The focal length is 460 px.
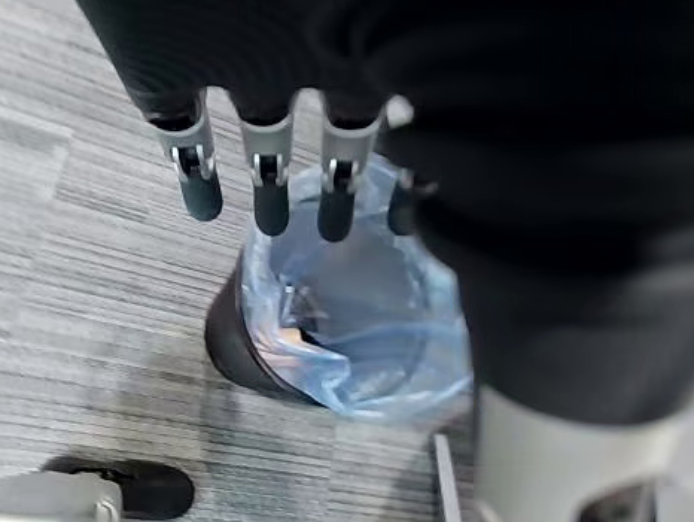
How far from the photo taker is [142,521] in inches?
20.38

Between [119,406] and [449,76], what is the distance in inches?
23.21

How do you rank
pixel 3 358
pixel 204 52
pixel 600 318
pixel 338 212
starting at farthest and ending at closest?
1. pixel 3 358
2. pixel 338 212
3. pixel 204 52
4. pixel 600 318

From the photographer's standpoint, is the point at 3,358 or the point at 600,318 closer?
the point at 600,318

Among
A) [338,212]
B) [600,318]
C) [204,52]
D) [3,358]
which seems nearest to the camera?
[600,318]

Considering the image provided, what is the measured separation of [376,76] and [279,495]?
617 millimetres

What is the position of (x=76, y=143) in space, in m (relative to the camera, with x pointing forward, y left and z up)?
(0.599, 0.341, 0.146)

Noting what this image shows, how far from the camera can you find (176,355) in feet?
1.898

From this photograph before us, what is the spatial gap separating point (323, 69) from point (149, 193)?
594 millimetres

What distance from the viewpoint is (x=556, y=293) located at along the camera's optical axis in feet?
0.193

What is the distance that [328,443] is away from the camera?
62.5 cm

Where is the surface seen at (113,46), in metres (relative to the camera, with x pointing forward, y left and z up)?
(0.083, 0.040, 0.037)

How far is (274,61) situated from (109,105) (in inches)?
25.36

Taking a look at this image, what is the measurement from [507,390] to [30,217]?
63.4 cm

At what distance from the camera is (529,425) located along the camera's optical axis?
7.4 centimetres

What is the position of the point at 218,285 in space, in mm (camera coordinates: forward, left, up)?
(619, 173, -34)

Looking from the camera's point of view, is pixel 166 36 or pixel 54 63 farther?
pixel 54 63

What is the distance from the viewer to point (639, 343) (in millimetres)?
61

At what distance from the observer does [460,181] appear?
0.215 feet

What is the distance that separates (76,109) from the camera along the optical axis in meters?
0.609

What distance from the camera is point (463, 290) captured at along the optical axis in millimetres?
71

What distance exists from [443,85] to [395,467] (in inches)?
26.60

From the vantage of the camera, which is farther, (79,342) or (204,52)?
(79,342)
